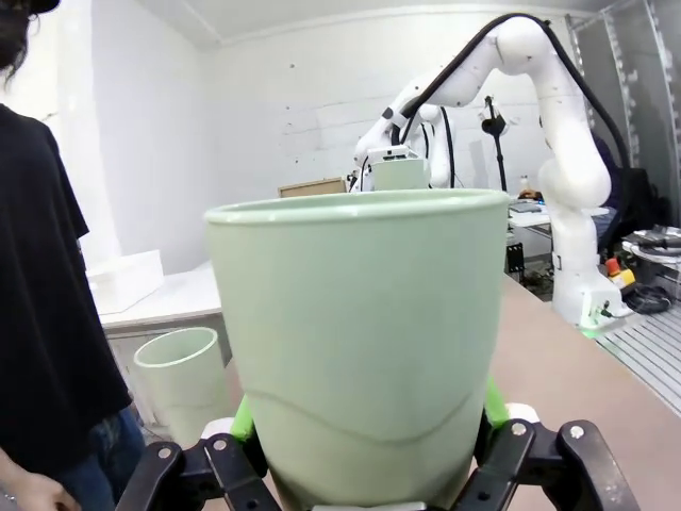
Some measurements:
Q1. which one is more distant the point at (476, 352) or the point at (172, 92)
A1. the point at (172, 92)

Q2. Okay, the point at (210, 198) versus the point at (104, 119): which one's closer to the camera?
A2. the point at (104, 119)

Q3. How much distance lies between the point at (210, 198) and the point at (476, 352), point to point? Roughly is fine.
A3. ~3.3 m

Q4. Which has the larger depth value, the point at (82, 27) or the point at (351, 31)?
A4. the point at (351, 31)

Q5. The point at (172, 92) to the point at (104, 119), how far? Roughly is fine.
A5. ~1.1 m

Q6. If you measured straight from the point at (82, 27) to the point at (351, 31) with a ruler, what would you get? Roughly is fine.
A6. ~2.6 m

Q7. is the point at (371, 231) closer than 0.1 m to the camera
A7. yes

